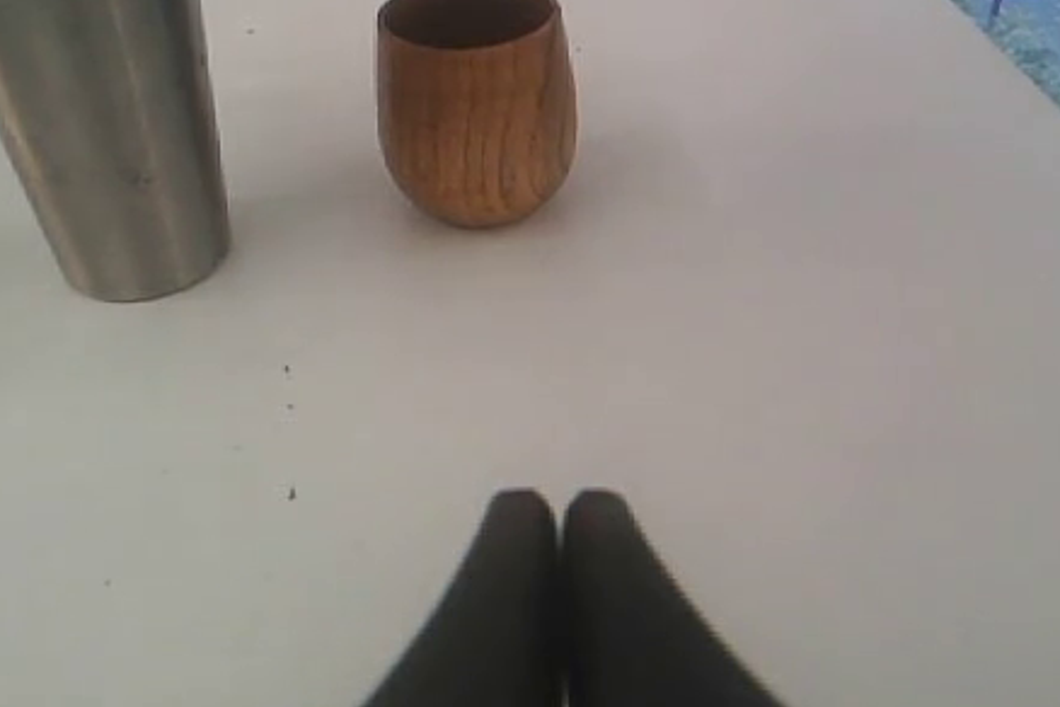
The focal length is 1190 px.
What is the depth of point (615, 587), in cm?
9.6
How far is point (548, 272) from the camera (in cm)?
45.6
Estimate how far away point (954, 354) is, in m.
0.41
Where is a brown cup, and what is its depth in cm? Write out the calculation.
Position in the image: (475, 105)
Edge pixels: (376, 102), (574, 102)
Size in the image = 574 − 376 = 198 px
Real size ≈ 7.7 cm
Distance = focal length × real size ÷ size in the image = 1190 × 7.7 ÷ 198 = 46.3 cm
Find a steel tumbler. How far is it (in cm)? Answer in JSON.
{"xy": [95, 105], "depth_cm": 38.6}
